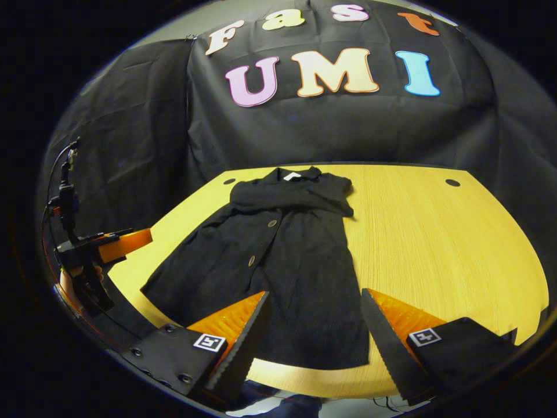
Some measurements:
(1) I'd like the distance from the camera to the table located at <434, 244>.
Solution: roughly 24.7 cm
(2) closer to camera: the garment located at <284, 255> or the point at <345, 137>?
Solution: the garment located at <284, 255>
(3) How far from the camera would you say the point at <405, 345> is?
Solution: roughly 4.9 cm
